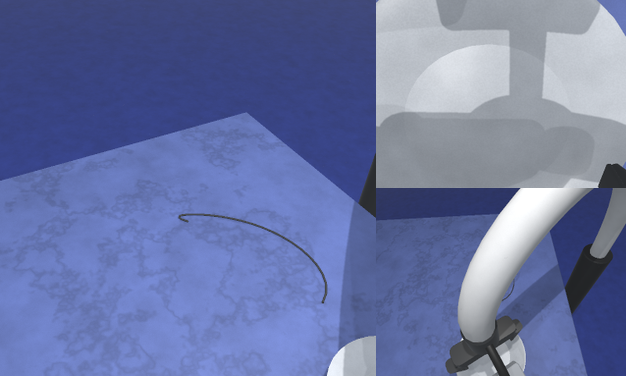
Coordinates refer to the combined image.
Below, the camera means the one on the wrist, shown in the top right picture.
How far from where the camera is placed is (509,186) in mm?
132

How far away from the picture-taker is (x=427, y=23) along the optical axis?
86 mm

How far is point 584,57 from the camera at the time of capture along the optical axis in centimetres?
9.8

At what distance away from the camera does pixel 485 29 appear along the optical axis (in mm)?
93

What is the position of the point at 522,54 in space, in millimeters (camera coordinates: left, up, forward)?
(-10, 18, 103)

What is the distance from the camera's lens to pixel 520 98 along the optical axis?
0.111 meters

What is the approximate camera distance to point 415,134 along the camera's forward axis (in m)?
0.114

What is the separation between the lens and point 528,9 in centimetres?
8.6

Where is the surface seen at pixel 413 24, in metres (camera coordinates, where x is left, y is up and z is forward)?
(0.035, 0.028, 0.084)

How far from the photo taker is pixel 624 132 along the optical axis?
10.8 centimetres

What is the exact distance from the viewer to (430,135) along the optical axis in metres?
0.114
